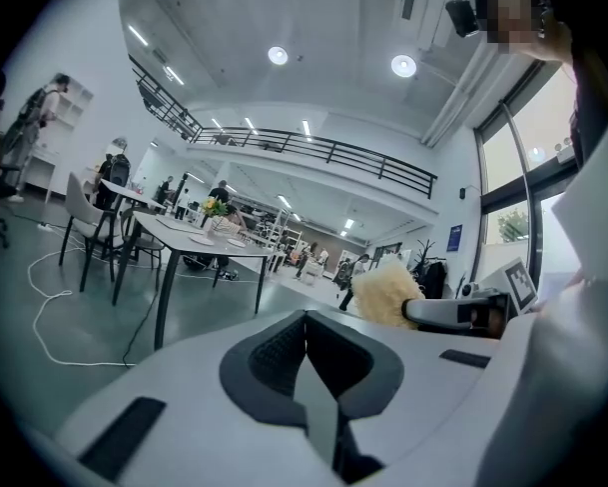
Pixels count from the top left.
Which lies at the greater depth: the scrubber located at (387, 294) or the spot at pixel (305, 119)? the spot at pixel (305, 119)
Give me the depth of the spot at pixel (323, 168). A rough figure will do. 3.1 m
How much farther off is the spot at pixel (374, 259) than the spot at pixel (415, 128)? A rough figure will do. 2.3 m
